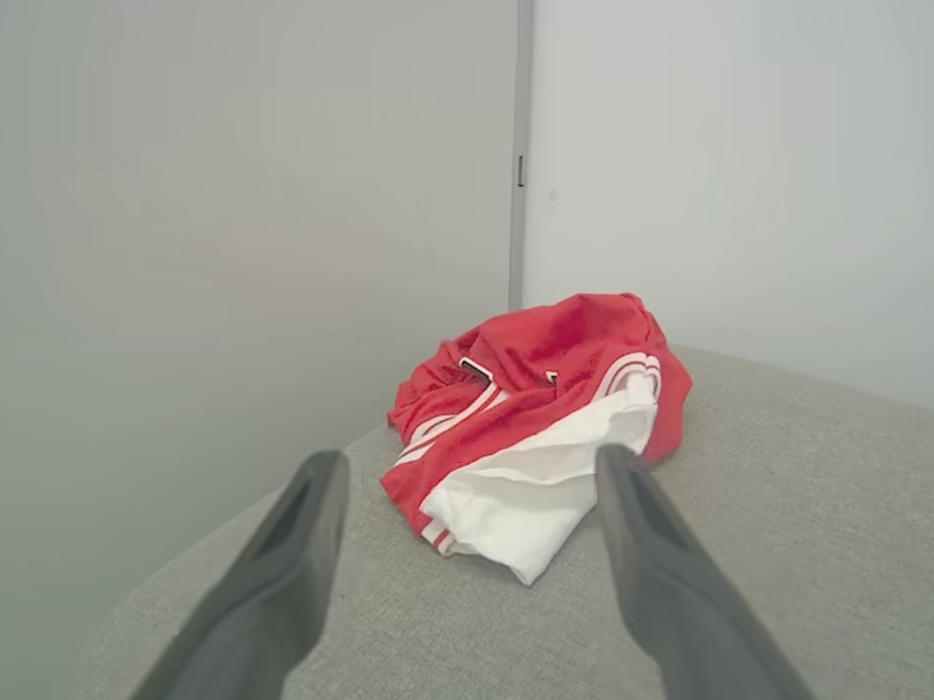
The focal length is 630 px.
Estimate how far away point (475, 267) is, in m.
0.76
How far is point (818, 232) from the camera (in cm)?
62.0
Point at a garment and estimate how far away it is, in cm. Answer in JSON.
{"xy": [559, 381], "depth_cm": 35.4}
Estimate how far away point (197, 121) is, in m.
0.44
